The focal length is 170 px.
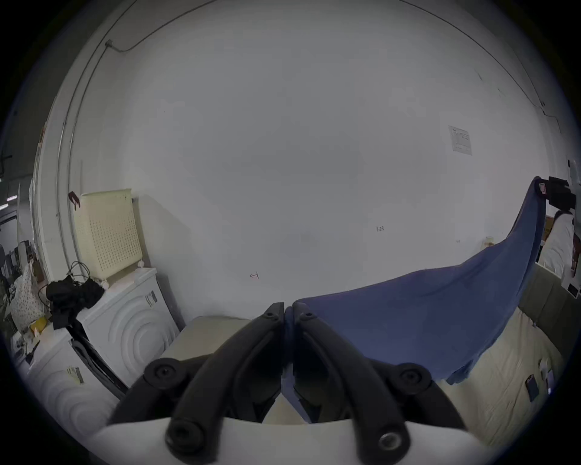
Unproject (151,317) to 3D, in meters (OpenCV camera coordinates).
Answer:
(-0.766, 0.464, 0.663)

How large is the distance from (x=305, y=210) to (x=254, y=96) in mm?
615

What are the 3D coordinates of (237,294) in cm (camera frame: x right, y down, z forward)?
(-29.6, 33.9, 88.3)

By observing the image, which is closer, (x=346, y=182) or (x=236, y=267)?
(x=346, y=182)

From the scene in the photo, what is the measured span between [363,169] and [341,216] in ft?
0.786

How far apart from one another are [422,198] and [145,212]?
1589mm

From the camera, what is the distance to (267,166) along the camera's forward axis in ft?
2.377

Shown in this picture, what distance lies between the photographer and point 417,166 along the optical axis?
67.2cm

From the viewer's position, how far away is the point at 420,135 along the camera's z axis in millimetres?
630

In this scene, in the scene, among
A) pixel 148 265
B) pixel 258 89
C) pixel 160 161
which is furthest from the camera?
pixel 148 265

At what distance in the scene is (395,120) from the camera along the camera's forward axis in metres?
0.626

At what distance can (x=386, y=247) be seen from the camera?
30.50 inches

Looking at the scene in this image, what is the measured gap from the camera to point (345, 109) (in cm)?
63.8

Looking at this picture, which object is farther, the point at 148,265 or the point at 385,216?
the point at 148,265

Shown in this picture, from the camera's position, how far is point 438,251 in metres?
0.762

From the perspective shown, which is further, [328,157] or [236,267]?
[236,267]

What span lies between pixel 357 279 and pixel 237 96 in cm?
110.4

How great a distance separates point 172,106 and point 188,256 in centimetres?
89.7

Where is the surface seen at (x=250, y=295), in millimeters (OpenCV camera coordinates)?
(-220, 339, 877)

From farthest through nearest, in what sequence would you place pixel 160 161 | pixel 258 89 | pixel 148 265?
pixel 148 265 → pixel 160 161 → pixel 258 89

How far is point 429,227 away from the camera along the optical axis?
0.736 m

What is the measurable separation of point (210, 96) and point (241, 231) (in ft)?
2.447

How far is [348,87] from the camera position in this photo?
605 mm
